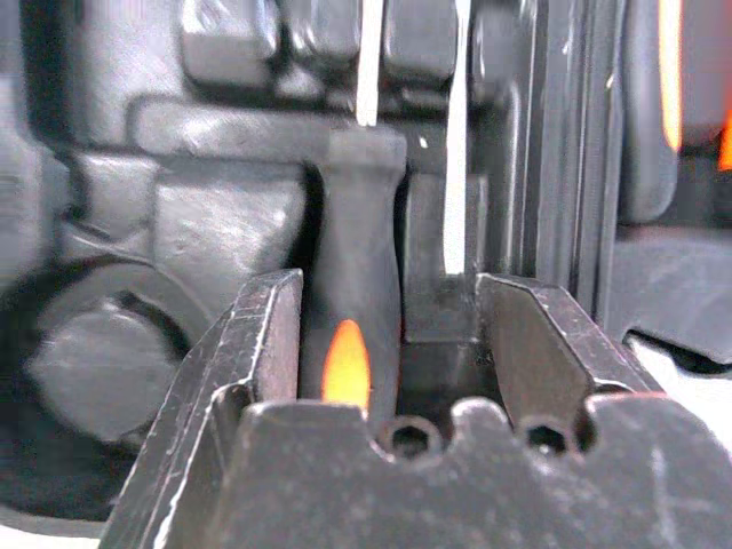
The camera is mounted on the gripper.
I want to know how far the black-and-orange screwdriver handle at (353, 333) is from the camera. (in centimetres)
10.9 centimetres.
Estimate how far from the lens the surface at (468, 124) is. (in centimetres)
Estimated at 11.8 centimetres.
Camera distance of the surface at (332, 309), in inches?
It's roughly 4.4 inches from the lens.
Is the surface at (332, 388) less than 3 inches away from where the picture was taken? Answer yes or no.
no
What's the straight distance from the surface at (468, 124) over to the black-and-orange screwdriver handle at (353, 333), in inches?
2.5 inches
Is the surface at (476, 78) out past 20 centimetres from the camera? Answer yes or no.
no
